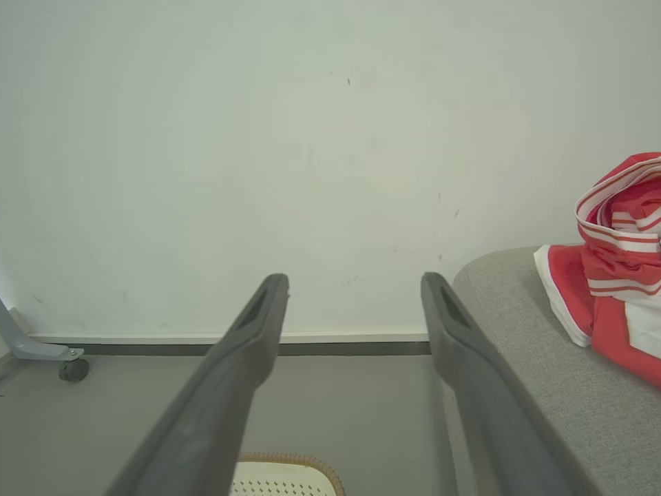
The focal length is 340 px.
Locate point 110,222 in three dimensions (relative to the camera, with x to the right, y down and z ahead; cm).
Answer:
(-48.2, -5.4, 77.9)

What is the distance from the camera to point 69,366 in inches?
33.21

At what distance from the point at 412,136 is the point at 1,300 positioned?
1051mm

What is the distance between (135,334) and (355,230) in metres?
0.656

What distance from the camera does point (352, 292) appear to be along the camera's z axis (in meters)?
0.727

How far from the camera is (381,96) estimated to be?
0.573m

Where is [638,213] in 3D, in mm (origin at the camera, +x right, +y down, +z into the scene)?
(266, -31, 257)

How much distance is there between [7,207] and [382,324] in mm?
905

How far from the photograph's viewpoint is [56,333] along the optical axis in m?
0.943

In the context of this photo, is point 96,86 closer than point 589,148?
No

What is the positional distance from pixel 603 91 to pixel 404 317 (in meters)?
0.544

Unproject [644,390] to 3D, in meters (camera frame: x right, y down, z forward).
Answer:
(0.243, 0.110, 0.217)

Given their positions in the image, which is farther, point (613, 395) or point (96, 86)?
point (96, 86)

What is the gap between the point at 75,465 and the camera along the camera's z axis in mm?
645

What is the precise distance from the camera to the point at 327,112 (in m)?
0.602

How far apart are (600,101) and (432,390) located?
1.997ft

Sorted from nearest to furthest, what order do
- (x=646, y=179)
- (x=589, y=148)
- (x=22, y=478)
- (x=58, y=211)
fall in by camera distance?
(x=646, y=179) → (x=589, y=148) → (x=22, y=478) → (x=58, y=211)

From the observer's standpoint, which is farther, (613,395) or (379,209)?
(379,209)

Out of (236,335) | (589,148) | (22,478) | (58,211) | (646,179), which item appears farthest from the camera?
(58,211)

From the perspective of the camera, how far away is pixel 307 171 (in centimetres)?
65.0

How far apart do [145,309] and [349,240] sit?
0.553m

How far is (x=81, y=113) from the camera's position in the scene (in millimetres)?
695

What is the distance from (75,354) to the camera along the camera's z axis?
869mm
